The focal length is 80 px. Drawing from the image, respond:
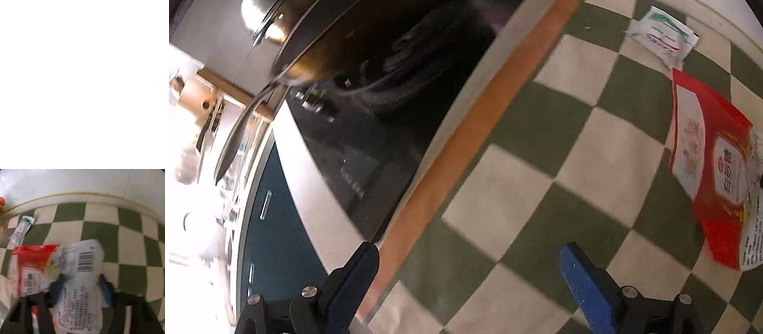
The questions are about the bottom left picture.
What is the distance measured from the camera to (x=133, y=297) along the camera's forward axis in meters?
0.06

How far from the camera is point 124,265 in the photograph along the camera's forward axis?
14.4 cm

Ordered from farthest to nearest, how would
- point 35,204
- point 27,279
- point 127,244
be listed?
1. point 35,204
2. point 127,244
3. point 27,279

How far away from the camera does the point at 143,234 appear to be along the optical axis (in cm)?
16.9

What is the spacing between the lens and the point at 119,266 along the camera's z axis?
0.471ft

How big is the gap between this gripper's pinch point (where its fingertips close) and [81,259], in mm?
29

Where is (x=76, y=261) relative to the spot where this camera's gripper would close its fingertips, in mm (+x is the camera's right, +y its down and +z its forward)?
(-10, -25, 8)

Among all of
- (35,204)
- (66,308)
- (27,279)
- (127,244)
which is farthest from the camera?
(35,204)

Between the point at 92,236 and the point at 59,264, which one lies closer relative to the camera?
the point at 59,264

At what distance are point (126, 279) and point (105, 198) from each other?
228 mm

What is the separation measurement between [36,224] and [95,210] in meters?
0.17

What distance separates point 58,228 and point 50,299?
15.5cm

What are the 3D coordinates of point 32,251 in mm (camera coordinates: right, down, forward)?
(-112, -2, 148)

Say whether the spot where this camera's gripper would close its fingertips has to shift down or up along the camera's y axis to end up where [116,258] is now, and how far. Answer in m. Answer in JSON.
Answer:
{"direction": "up", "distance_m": 0.029}

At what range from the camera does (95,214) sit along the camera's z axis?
0.19 metres

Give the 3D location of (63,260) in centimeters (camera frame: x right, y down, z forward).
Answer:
(-3.6, 1.6, 14.0)

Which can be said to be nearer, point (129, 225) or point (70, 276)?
point (70, 276)

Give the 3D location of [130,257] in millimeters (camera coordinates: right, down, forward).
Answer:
(108, 13, 149)

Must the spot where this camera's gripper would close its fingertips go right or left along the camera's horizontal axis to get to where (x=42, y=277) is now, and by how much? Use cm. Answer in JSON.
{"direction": "left", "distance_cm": 7.6}

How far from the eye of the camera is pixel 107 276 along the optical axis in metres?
0.14

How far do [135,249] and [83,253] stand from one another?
12.5 centimetres

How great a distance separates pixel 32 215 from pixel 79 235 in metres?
0.19

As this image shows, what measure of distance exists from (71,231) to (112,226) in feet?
0.34

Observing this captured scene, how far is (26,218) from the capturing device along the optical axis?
193mm

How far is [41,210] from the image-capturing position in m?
0.21

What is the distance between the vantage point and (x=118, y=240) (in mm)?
164

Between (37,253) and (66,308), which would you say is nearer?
(66,308)
